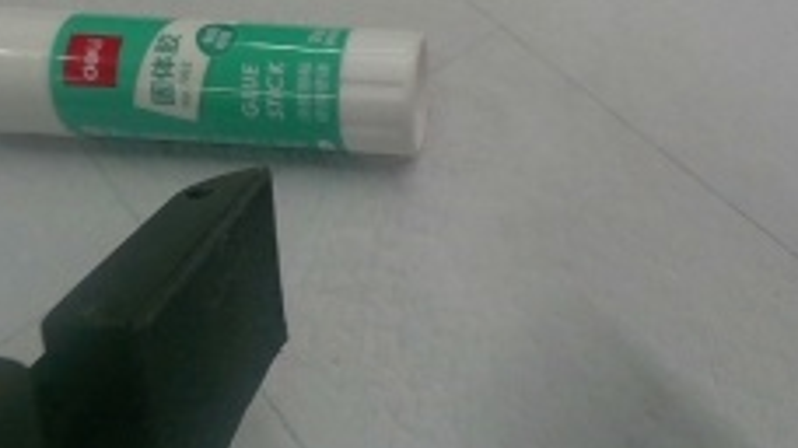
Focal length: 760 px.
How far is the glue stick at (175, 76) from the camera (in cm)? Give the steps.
Physical span ~ 2.2 cm
Edges: (172, 138), (178, 22)
Apparent span = sqrt((178 - 172)**2 + (138 - 22)**2) = 116 px
Depth = focal length * physical span / apparent span = 760 * 2.2 / 116 = 14.4 cm
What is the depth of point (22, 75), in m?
0.144
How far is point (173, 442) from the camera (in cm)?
6.9
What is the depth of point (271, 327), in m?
0.093
